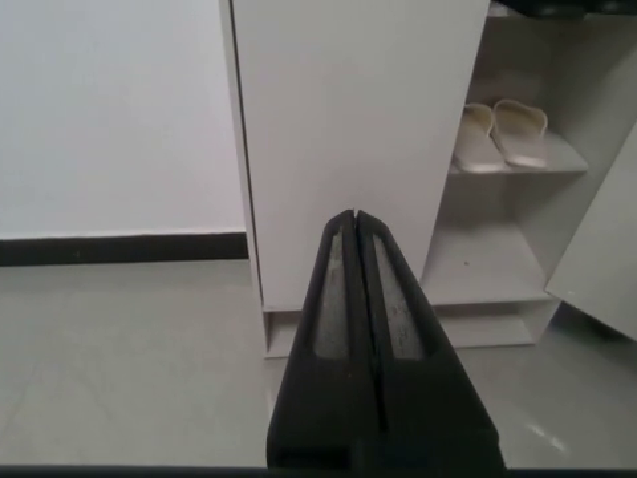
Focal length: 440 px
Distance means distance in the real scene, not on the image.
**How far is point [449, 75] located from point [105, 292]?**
27.9 inches.

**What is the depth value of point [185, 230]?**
33.0 inches.

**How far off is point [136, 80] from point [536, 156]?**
22.8 inches.

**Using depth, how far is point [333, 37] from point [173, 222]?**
21.4 inches.

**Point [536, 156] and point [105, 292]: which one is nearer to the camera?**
Point [536, 156].

